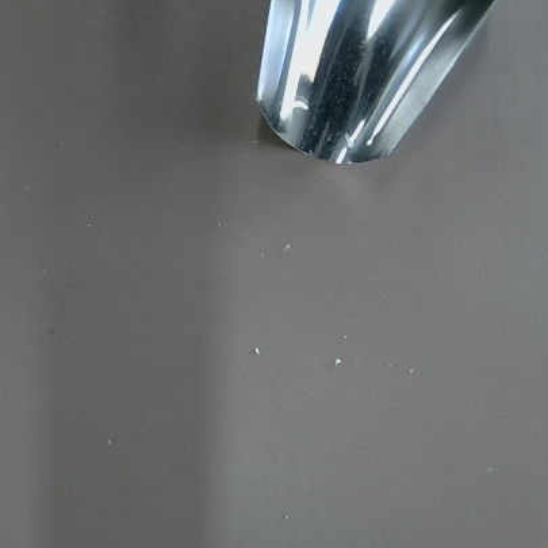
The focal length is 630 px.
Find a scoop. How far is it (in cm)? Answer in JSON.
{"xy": [379, 4], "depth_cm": 28.1}
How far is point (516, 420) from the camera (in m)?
0.309
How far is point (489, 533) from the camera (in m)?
0.314
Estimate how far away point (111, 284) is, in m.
0.319
